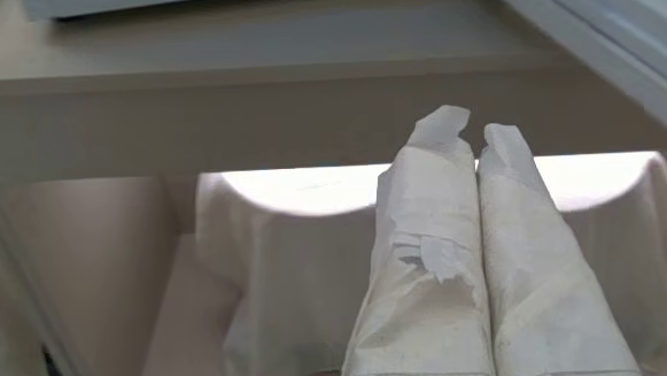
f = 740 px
1. how far away is the spot at column 371, row 128 from the camera in this shot
Round it.
59cm
2. Using depth, how far is the spot at column 106, row 183 from the spot at column 225, row 324? Round it.
25cm
3. Report the depth value at the spot at column 106, row 183. Round it.
90cm
